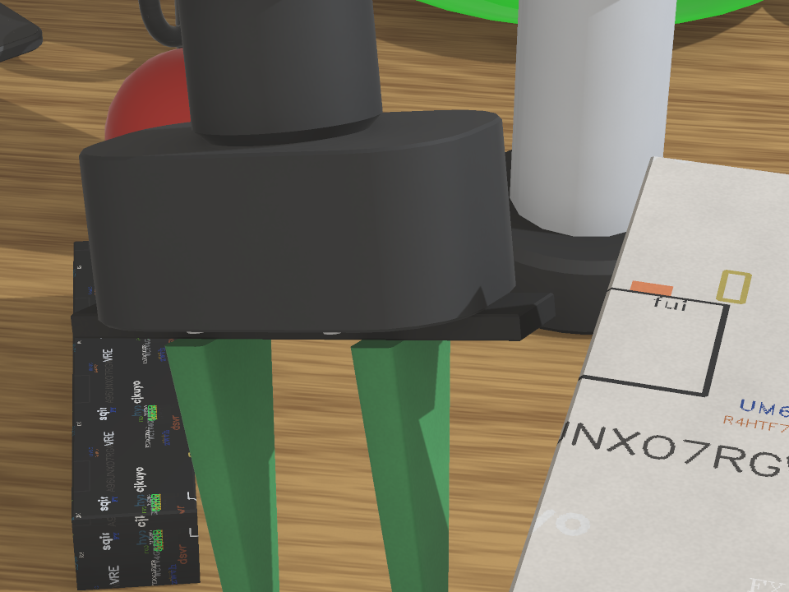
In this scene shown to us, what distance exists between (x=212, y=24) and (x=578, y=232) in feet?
1.431

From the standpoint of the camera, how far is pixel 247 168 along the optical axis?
0.499m

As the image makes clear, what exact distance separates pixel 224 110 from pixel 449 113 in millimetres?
56

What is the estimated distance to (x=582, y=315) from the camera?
919 millimetres

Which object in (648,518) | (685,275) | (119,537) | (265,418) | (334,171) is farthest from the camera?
(119,537)

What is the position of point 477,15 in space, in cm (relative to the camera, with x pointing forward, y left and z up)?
(111.1, -4.0, 13.5)

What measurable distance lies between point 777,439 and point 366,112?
5.65 inches

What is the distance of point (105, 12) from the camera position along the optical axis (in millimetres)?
1164

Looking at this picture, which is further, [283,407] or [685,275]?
[283,407]

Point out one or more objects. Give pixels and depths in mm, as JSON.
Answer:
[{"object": "box", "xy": [128, 460], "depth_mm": 803}]

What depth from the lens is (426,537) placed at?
0.530 metres

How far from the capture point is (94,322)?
1.788 ft

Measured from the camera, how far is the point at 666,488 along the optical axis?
1.303 ft

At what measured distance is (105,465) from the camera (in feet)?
2.626

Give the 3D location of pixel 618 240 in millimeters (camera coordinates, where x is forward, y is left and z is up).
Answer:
(923, -89, 22)

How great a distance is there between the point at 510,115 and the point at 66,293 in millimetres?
244

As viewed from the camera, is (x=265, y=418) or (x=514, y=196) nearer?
(x=265, y=418)

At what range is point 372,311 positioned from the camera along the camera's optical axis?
495 millimetres
